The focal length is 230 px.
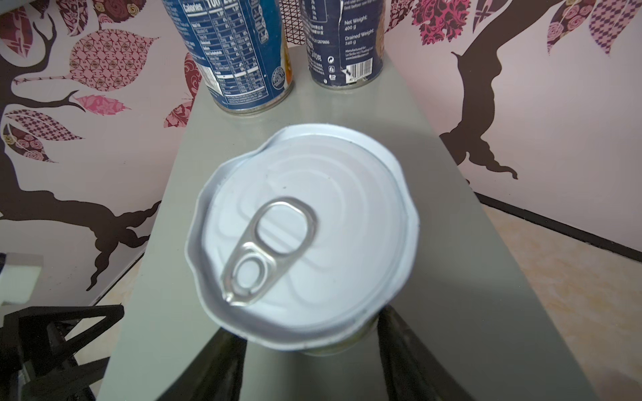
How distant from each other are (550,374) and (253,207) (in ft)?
0.423

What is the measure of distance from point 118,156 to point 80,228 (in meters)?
0.167

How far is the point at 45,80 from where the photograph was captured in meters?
0.375

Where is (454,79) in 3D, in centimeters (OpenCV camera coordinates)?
(26.6, -19.5, 42.0)

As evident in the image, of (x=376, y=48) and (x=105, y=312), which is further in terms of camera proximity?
(x=105, y=312)

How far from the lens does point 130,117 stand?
1.611ft

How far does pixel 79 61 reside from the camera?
1.309ft

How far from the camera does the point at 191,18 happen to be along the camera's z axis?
5.99 inches

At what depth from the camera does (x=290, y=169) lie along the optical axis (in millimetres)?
89

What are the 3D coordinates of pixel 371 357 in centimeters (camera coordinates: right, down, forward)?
(2.6, 6.9, 9.9)

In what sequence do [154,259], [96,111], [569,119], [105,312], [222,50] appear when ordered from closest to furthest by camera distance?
[154,259]
[222,50]
[105,312]
[569,119]
[96,111]

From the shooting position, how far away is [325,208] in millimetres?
75

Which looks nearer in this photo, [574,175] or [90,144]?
[574,175]

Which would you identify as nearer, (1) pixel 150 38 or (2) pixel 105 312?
(2) pixel 105 312

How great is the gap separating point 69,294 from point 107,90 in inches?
17.56

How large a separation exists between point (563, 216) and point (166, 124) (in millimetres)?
912

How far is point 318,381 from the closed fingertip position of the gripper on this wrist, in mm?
27

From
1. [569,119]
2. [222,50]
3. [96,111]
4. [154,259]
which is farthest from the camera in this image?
[96,111]

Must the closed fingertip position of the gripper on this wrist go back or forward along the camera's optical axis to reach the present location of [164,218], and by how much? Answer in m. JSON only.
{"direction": "forward", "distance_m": 0.066}

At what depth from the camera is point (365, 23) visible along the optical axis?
170 mm

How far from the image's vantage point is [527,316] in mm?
98

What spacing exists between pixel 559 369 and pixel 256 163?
14.1 centimetres

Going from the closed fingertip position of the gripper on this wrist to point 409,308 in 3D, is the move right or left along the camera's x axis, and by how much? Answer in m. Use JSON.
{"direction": "right", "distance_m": 0.047}

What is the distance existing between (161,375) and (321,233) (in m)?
0.109

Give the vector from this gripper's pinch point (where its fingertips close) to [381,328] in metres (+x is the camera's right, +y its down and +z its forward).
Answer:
(0.030, 0.002, -0.003)

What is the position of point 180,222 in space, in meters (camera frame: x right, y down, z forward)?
(-0.091, 0.021, 0.156)

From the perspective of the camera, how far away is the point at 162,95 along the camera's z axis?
526 millimetres
